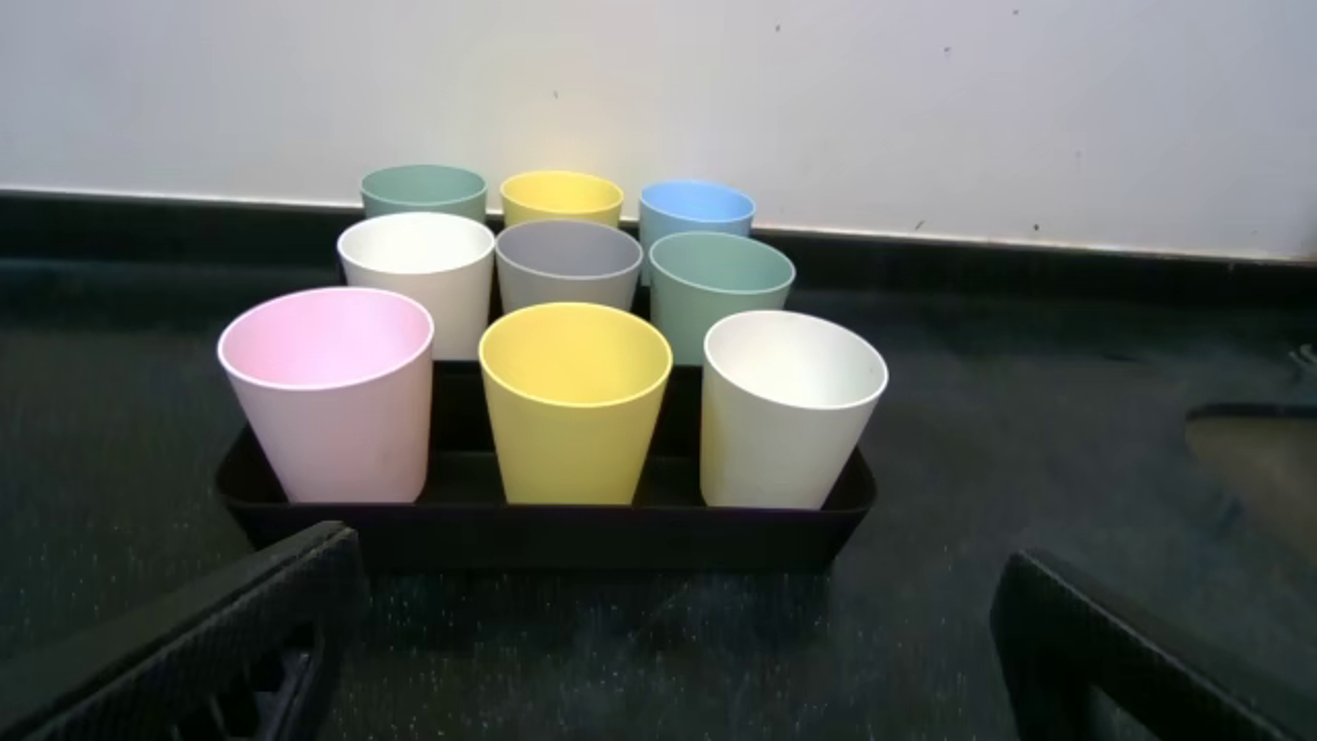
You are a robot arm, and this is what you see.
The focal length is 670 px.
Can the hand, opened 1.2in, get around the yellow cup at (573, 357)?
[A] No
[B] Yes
A
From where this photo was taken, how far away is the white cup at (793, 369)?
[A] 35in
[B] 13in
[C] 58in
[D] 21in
B
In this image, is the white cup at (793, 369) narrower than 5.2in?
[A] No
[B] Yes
B
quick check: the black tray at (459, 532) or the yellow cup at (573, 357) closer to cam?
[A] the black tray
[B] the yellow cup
A
